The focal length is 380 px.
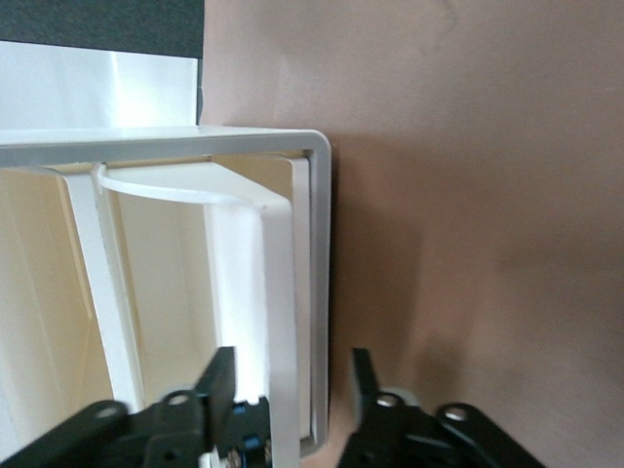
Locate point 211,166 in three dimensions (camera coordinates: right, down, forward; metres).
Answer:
(-0.062, -0.043, 0.224)

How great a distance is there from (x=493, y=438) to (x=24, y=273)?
37.6 centimetres

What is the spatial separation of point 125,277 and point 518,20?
0.256 metres

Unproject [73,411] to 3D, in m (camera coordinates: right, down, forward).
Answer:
(-0.249, 0.179, 0.386)

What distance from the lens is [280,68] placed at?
0.343m

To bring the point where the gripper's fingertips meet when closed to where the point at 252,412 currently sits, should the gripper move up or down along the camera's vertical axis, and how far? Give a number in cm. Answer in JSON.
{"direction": "down", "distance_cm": 2.0}

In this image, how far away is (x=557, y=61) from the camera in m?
0.131

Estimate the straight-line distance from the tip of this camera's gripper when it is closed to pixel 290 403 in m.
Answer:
0.020

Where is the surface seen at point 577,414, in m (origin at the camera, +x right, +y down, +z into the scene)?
(0.096, 0.065, 0.137)

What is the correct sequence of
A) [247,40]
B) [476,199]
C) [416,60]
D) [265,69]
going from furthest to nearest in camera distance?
[247,40], [265,69], [416,60], [476,199]

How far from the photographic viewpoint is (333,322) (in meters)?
0.305

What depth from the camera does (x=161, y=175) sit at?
0.187m

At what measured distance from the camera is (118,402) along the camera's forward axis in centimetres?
11.2

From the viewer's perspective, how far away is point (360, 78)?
0.237 m

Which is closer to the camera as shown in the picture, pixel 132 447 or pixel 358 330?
pixel 132 447

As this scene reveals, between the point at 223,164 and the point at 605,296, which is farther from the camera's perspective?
the point at 223,164

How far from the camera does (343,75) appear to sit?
0.252 meters

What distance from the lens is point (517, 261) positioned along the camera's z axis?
152mm

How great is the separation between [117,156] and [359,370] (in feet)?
0.559

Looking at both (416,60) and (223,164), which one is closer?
(416,60)

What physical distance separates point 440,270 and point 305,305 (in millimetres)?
127

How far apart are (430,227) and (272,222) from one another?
0.090m

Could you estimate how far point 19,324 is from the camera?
30.6 cm

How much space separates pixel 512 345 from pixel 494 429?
0.067 metres

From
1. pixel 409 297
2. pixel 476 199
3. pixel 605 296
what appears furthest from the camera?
pixel 409 297

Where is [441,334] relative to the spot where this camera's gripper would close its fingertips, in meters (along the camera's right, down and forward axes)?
(0.076, -0.012, 0.032)

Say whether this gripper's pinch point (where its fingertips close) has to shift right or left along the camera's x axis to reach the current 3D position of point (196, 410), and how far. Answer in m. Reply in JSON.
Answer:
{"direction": "left", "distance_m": 0.025}
